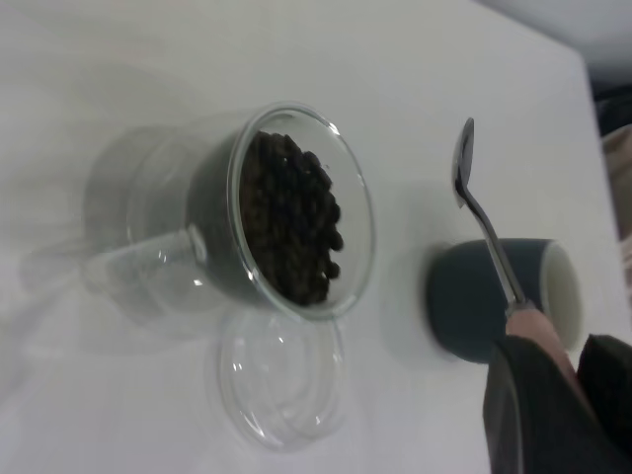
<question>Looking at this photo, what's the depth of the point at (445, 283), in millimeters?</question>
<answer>449 mm</answer>
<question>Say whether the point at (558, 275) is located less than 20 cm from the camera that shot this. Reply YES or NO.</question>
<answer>NO</answer>
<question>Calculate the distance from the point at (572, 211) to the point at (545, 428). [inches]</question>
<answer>29.4 in</answer>
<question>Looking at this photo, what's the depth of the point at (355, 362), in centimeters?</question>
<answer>38.8 cm</answer>
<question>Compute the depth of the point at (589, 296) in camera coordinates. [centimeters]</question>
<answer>77.7 cm</answer>
